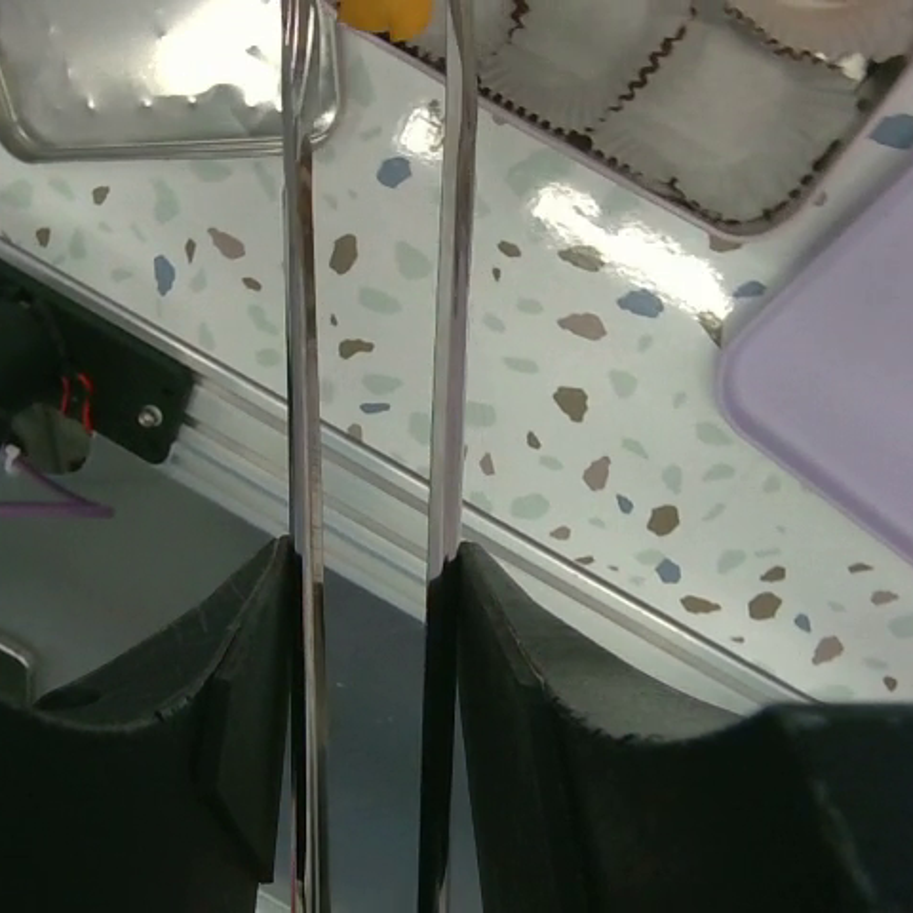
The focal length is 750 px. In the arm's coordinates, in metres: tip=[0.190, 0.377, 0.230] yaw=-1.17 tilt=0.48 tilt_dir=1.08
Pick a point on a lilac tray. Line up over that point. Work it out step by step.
Lilac tray: pixel (847, 381)
Where the gripper would land: (535, 281)
Error right in the image ≈ 0.132 m
Error up in the image ≈ -0.030 m
Image right, in the arm's axes = (cos(yaw), sin(yaw)) = (cos(-1.17), sin(-1.17)) = (0.390, -0.921)
Image up, in the arm's axes = (-sin(yaw), cos(yaw)) = (0.921, 0.390)
Move = error right × image right + error up × image up = 0.132 × (0.390, -0.921) + (-0.030) × (0.921, 0.390) = (0.024, -0.133) m
Goal = tip + move = (0.190, 0.377) + (0.024, -0.133) = (0.214, 0.244) m
Length of the move = √(0.024² + (-0.133)²) = 0.135 m
Lined up already (within 0.02 m)? 0.135 ≥ 0.02, so no
